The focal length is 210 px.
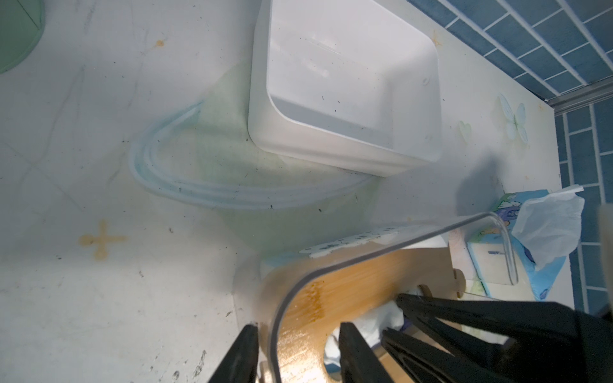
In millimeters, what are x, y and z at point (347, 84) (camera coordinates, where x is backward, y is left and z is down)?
(-244, -55, -128)

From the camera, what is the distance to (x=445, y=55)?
0.349 metres

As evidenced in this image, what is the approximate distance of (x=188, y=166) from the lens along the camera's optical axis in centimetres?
17.0

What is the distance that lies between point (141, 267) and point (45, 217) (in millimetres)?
61

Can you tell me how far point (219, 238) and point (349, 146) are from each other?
0.419ft

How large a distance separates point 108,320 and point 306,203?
0.547 ft

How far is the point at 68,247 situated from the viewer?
13.7 cm

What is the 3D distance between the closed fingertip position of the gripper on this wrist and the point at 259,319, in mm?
22

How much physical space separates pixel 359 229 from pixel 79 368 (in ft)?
0.784

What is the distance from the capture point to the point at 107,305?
14.2 cm

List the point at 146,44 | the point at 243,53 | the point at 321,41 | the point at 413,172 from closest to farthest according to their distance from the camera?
the point at 146,44 < the point at 243,53 < the point at 321,41 < the point at 413,172

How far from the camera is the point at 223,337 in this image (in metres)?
0.169

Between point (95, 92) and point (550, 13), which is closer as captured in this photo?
point (95, 92)

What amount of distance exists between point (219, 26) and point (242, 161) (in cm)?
11.5

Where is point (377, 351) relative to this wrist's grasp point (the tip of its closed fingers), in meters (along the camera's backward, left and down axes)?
(-0.047, -0.052, 0.040)

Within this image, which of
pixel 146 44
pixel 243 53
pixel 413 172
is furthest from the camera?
pixel 413 172

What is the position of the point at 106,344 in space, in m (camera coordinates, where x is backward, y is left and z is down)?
(-0.140, 0.127, 0.085)

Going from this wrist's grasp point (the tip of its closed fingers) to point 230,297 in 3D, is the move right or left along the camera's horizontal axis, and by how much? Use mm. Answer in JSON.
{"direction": "left", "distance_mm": 56}

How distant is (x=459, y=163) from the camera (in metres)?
0.336

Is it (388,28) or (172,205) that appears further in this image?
(388,28)

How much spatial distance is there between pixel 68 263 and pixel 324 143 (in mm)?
190

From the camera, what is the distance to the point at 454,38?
1.191 ft

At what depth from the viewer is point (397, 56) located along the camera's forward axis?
9.53 inches

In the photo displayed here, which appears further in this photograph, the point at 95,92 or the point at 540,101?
the point at 540,101

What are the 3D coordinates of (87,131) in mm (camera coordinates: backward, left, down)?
(-146, 144, -47)

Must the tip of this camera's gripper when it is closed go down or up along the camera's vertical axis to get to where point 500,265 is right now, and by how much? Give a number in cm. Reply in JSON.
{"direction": "down", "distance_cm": 2.6}

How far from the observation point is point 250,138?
19.3cm
